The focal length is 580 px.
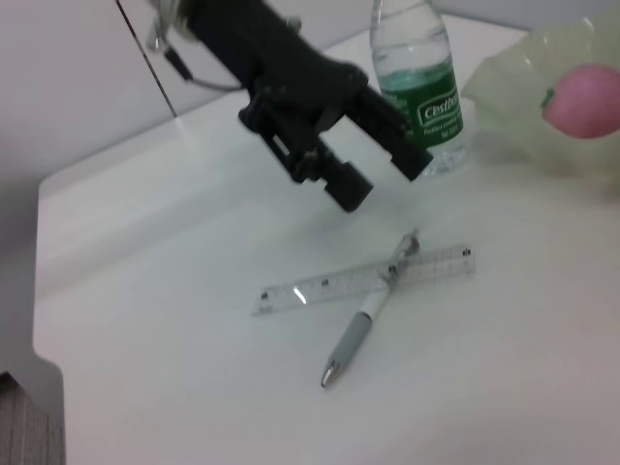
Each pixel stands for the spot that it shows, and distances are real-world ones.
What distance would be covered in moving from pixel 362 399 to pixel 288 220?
218 millimetres

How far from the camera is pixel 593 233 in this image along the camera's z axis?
1.258ft

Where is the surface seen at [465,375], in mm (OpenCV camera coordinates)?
(82, 78, 325)

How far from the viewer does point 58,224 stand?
26.04 inches

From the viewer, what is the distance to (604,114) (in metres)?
0.42

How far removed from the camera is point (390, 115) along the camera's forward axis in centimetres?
39.2

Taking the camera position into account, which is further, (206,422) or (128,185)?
(128,185)

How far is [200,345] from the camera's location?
41.5cm

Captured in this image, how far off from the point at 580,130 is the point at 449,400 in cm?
23.0

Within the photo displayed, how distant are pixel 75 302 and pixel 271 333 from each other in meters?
0.21

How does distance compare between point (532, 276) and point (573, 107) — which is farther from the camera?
point (573, 107)

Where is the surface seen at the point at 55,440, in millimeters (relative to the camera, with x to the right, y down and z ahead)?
(-682, 540, 1550)

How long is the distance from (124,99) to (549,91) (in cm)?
56.8

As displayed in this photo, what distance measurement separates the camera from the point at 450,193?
47.1cm

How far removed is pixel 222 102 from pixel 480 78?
0.44 meters

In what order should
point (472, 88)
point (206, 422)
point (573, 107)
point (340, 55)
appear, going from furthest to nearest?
point (340, 55) → point (472, 88) → point (573, 107) → point (206, 422)

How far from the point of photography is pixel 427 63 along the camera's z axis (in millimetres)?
443

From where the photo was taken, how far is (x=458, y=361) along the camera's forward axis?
333 mm

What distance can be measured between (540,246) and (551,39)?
23.5 centimetres

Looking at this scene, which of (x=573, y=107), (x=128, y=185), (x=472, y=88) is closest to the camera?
(x=573, y=107)

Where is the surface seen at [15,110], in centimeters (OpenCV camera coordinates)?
(-38.1, -15.6, 75.2)

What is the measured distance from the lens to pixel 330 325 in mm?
389

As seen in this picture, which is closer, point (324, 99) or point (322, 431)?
point (322, 431)
